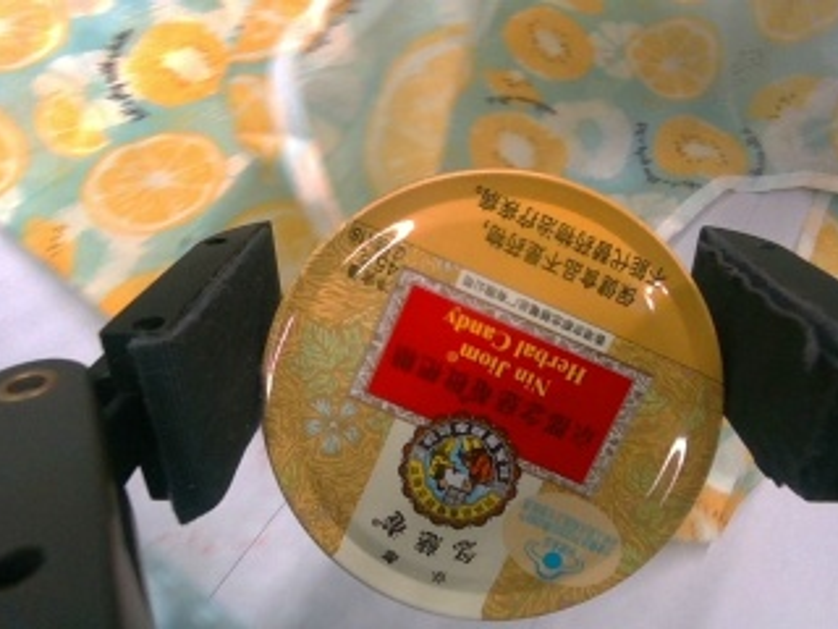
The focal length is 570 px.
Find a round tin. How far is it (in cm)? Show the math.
Location: (493, 370)
Edges: (268, 394), (721, 394)
Span in pixels = 721 − 268 = 453 px
Actual span ≈ 6.3 cm
Depth = focal length × actual span ÷ span in pixels = 570 × 6.3 ÷ 453 = 7.9 cm
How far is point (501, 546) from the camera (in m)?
0.079
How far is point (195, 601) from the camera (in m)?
0.176
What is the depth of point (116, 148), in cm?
22.8
